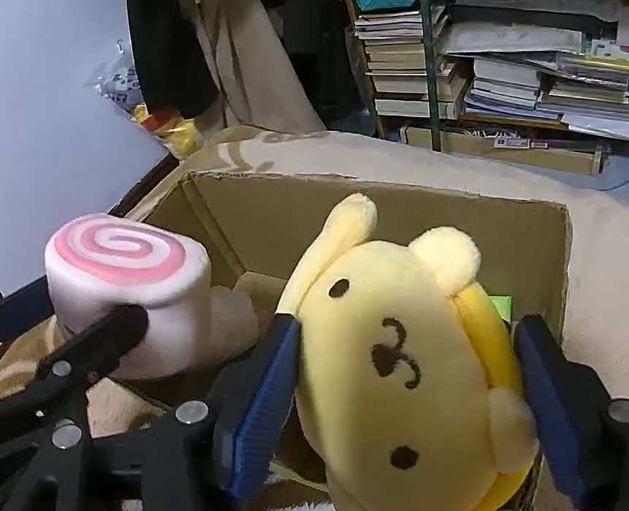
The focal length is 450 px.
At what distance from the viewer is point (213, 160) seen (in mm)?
562

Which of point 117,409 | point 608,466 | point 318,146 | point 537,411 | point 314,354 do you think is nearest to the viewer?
point 608,466

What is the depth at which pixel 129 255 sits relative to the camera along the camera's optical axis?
0.183m

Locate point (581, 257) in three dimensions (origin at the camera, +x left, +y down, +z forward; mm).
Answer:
(-196, 5, 293)

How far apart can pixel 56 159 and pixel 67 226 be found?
1085mm

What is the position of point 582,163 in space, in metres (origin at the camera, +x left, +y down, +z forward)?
(-0.596, -0.201, 0.868)

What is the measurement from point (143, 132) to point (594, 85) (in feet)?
3.954

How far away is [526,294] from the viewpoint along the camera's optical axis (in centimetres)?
24.0

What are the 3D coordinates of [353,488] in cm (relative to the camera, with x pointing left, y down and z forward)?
(-0.7, 5.8, 10.2)

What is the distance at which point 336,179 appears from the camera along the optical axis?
24.7cm

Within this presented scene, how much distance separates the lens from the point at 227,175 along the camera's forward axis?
28.6 cm

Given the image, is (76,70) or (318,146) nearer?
(318,146)

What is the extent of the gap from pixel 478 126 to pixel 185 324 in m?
0.983

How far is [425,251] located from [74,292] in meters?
0.140

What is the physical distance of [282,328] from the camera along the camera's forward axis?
0.114 m

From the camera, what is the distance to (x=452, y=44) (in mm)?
867

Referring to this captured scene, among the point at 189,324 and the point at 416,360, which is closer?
the point at 416,360

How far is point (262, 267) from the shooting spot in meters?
0.357

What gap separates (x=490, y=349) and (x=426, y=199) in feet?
0.441

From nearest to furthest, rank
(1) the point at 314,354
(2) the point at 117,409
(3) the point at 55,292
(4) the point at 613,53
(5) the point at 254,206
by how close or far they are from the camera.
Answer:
1. (1) the point at 314,354
2. (3) the point at 55,292
3. (5) the point at 254,206
4. (2) the point at 117,409
5. (4) the point at 613,53

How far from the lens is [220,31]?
96.4 centimetres

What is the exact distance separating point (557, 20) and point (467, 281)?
3.029 ft

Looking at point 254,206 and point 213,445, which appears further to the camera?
point 254,206
